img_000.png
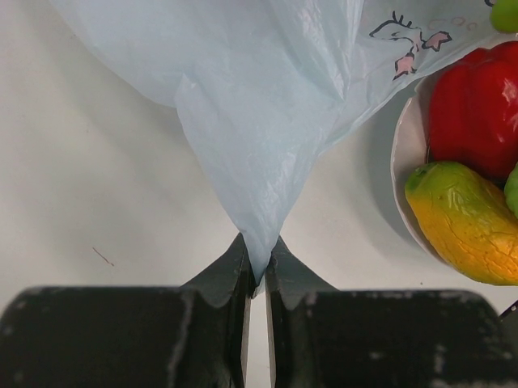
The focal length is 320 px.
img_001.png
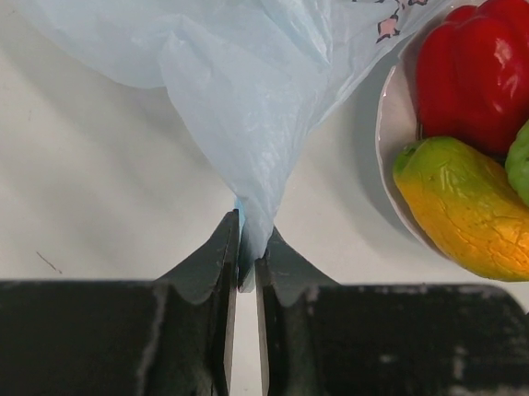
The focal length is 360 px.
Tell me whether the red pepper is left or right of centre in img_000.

right

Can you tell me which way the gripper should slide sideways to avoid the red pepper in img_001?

left

